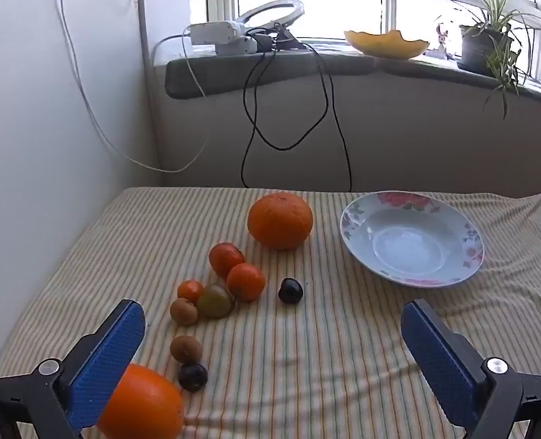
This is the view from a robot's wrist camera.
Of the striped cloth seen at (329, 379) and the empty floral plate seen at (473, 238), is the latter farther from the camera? yes
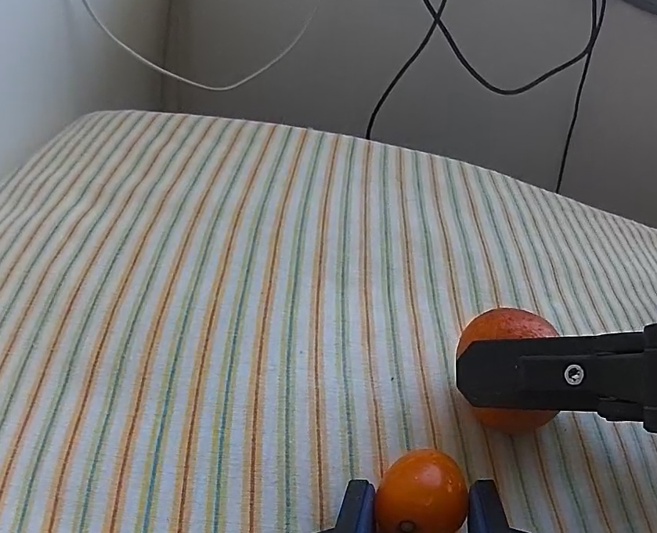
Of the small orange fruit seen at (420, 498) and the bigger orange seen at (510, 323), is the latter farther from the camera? yes
